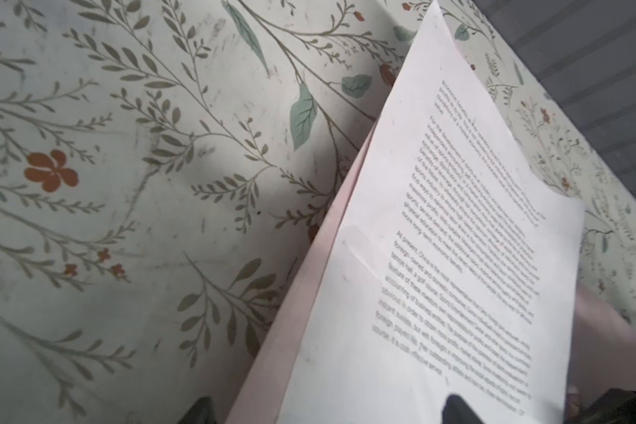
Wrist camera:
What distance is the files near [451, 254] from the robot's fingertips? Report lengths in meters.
The distance from the fingertips to the files near [451, 254] is 0.136 m.
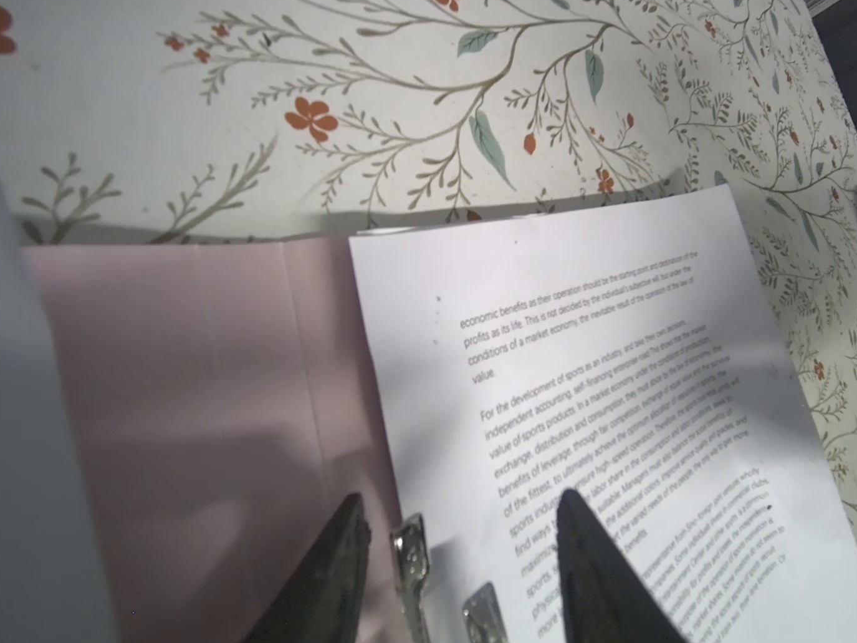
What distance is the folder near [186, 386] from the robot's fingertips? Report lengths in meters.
The distance from the fingertips to the folder near [186, 386] is 0.068 m.
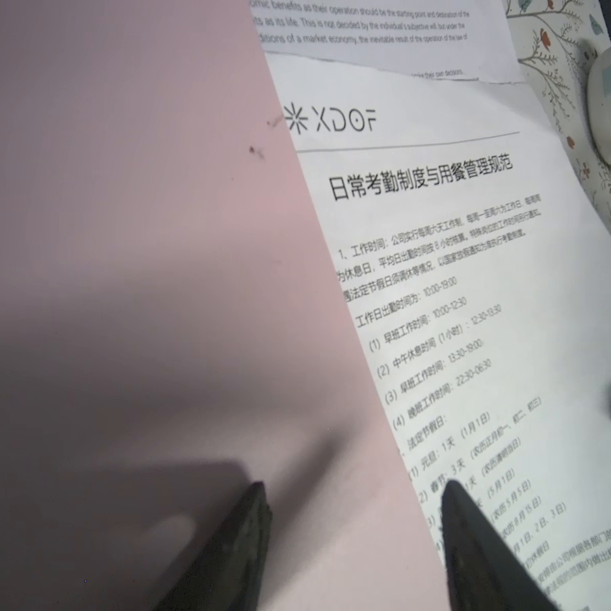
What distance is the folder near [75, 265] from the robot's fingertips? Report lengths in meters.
The distance from the fingertips to the folder near [75, 265] is 0.088 m.
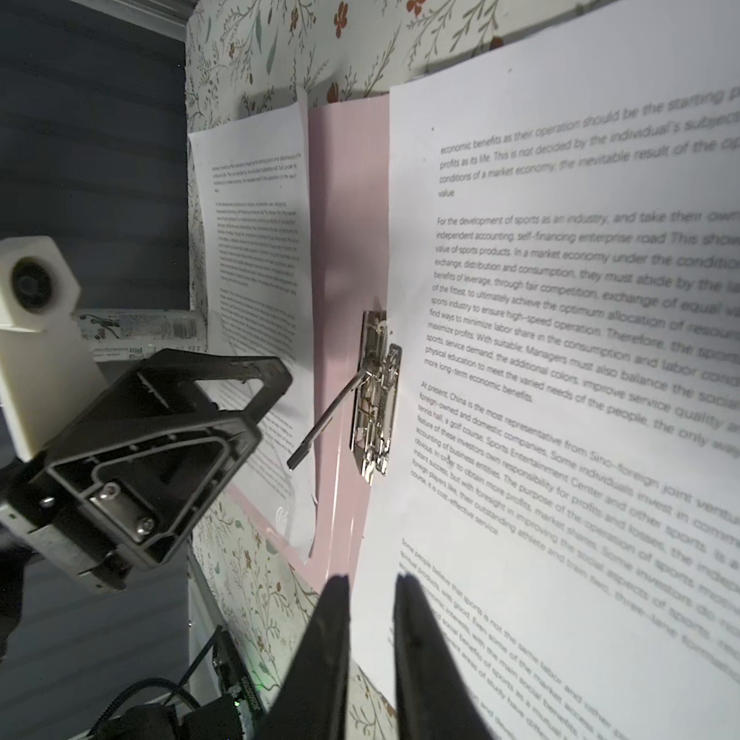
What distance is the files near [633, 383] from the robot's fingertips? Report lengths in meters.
The distance from the fingertips to the files near [633, 383] is 0.096 m.
